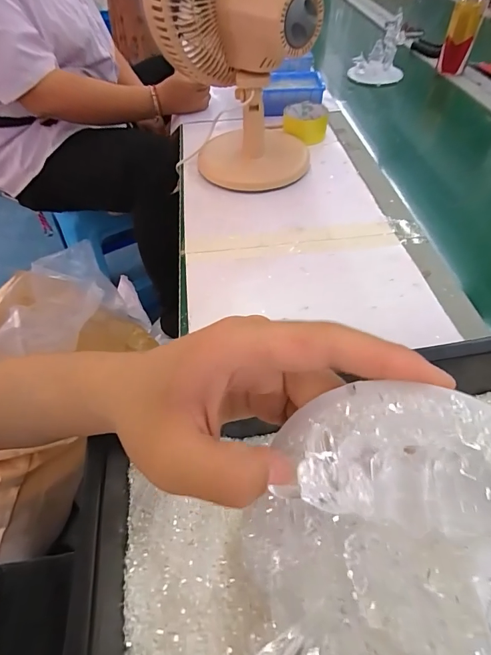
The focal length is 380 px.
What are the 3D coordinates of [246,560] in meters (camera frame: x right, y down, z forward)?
(0.001, 0.156, 0.265)

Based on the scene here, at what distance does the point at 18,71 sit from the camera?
2.185ft

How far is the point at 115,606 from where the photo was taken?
0.800ft

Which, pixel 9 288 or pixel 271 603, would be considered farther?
pixel 9 288

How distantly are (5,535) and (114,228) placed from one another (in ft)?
2.448

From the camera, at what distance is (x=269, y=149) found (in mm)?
651

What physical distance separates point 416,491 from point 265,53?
54.9 centimetres

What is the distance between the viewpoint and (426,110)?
2.976ft

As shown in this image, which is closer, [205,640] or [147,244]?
[205,640]

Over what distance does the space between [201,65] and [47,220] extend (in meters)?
0.794

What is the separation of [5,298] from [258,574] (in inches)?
24.39

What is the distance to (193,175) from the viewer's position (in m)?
0.635

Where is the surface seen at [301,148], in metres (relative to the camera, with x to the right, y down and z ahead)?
(0.096, -0.308, 0.647)

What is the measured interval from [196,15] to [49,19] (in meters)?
0.399

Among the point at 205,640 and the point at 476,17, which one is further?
the point at 476,17

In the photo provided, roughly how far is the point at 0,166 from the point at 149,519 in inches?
35.34

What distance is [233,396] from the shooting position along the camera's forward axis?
196 mm

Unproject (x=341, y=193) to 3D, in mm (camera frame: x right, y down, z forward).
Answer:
(153, -215, 604)

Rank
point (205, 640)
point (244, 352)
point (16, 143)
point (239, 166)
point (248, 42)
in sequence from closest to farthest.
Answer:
point (244, 352), point (205, 640), point (248, 42), point (239, 166), point (16, 143)

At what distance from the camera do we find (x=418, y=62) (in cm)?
100.6

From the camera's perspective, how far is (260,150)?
635 mm

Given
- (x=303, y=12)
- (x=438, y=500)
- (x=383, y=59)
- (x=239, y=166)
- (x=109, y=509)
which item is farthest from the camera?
(x=383, y=59)

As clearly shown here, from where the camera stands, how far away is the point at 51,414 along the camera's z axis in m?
0.256
